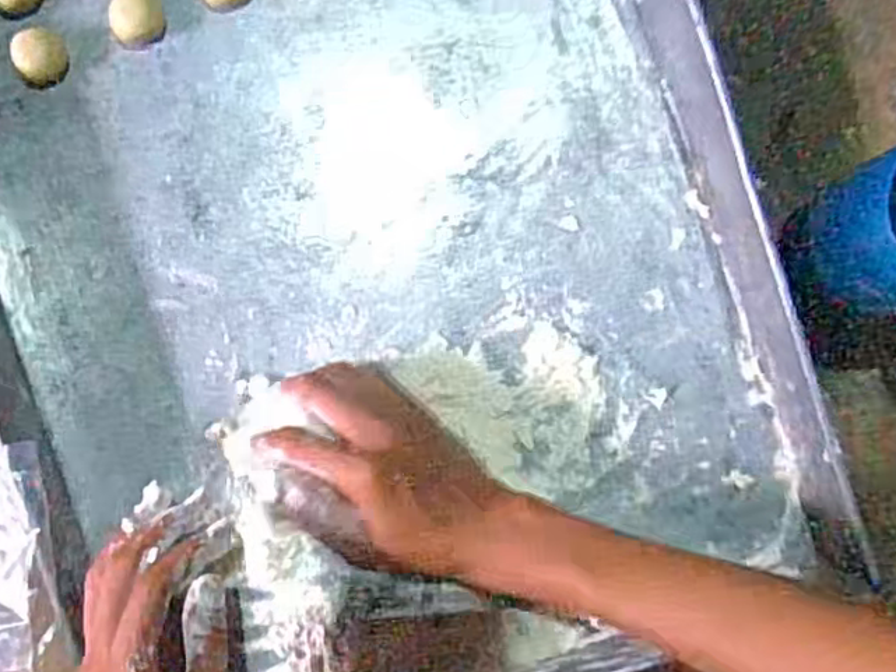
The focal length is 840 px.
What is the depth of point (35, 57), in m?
0.451
